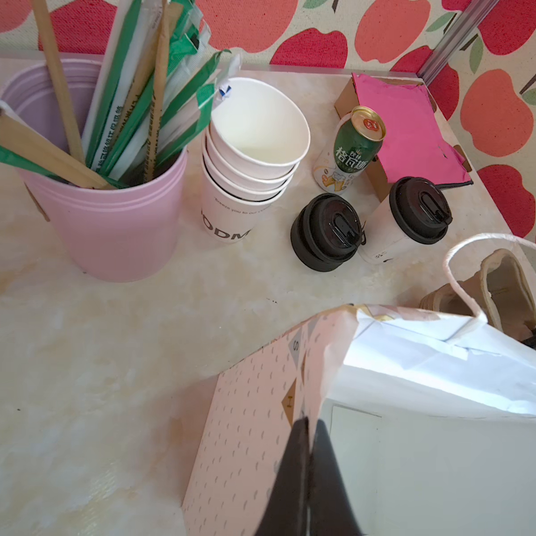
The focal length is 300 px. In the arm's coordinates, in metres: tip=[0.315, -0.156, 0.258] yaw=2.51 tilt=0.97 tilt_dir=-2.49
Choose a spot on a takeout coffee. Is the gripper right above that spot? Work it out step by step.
Takeout coffee: at (409, 217)
Going straight down, the gripper lands at: (241, 427)
Error right in the picture ≈ 0.196 m
Error up in the picture ≈ 0.209 m
Picture right, in the arm's axes = (cos(yaw), sin(yaw)) = (cos(2.51), sin(2.51)) = (-0.807, 0.590)
Picture up, in the arm's axes = (-sin(yaw), cos(yaw)) = (-0.590, -0.807)
Move = error right · picture right + error up · picture up = 0.196 · (-0.807, 0.590) + 0.209 · (-0.590, -0.807) = (-0.281, -0.053) m
Target = tip + move = (0.315, -0.156) + (-0.281, -0.053) = (0.034, -0.209) m
Length of the move = √((-0.281)² + (-0.053)²) = 0.286 m
Lined up (within 0.02 m)? 0.286 ≥ 0.02, so no
